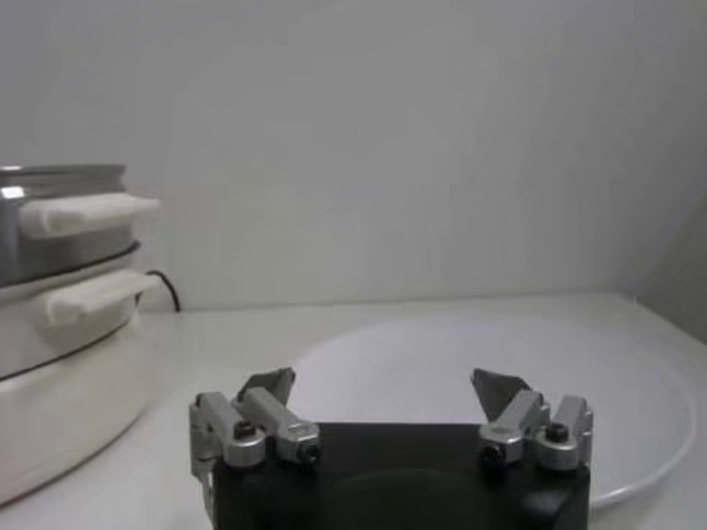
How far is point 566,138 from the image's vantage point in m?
0.634

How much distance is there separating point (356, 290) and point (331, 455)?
0.565m

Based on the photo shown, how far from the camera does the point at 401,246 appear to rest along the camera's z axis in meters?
0.690

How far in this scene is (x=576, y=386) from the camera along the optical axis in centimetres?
40.1

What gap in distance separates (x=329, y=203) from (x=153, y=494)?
446mm

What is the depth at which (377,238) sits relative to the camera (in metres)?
0.689

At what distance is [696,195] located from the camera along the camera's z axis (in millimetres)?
639

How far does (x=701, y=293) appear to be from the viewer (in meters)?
0.674

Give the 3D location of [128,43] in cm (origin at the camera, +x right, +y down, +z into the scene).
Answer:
(-31.4, -30.9, 66.2)

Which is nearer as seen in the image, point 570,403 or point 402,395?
point 570,403

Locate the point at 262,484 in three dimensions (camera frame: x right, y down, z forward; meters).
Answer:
(-0.026, 0.062, 0.133)

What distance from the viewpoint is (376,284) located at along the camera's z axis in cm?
70.8

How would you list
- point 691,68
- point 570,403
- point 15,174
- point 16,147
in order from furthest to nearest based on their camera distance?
point 16,147, point 691,68, point 15,174, point 570,403

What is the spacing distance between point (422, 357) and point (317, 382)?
12.1 centimetres

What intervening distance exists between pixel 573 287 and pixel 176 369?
55.2 cm

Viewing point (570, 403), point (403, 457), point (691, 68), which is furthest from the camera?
point (691, 68)

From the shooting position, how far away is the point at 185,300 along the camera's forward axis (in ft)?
2.426

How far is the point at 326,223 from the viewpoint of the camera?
690 millimetres

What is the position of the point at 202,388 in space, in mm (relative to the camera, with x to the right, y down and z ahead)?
(-152, 124, 476)

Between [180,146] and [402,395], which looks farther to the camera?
[180,146]

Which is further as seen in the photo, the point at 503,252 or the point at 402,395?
the point at 503,252

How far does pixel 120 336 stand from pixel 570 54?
620 millimetres

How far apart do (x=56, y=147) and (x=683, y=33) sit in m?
0.882
